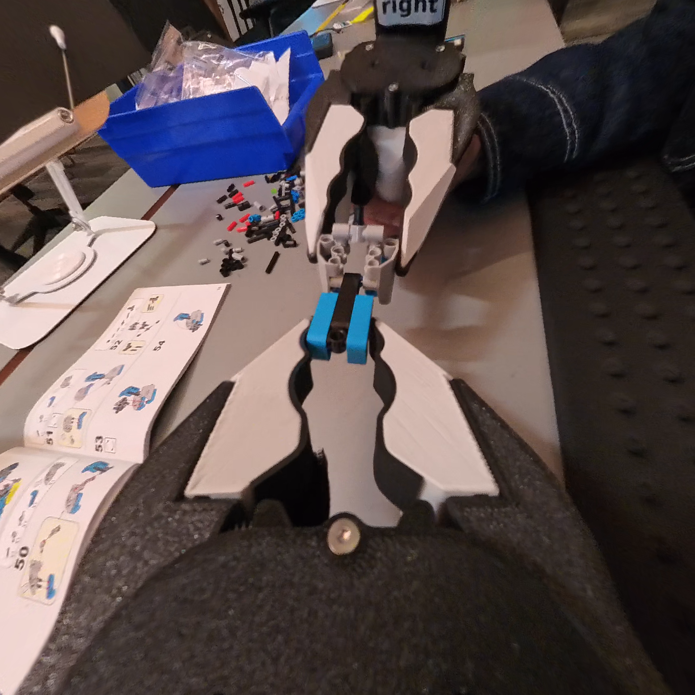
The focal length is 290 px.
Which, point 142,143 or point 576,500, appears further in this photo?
point 142,143

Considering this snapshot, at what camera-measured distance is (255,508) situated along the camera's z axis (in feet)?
0.211

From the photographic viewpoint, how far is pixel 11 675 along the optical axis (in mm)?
160

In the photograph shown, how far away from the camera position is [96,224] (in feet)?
1.478

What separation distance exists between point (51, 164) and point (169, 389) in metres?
0.315

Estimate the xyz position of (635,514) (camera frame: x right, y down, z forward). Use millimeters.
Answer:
(130, 76, 132)

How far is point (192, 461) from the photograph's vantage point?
0.224ft

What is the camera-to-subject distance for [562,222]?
0.781ft

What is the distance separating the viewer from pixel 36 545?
7.22 inches

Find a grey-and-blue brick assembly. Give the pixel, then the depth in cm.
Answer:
(335,248), 14.0 cm

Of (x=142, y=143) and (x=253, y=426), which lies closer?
(x=253, y=426)

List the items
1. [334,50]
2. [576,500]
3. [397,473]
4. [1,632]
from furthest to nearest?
[334,50] → [1,632] → [576,500] → [397,473]

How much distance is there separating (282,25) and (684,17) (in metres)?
1.576

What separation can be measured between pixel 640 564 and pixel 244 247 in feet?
1.282

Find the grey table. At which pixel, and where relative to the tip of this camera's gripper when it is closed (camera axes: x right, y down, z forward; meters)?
[470,338], offset (0.092, 0.008, 0.066)

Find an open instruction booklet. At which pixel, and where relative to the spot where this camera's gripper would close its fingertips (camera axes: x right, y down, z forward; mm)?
(113, 376), offset (-209, 40, 107)

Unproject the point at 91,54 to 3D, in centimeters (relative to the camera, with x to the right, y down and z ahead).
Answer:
(-27.5, -31.4, 31.3)

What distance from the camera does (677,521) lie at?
5.00 inches

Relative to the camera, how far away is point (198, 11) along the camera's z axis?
1.092 metres

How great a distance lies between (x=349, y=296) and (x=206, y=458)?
3.37 inches
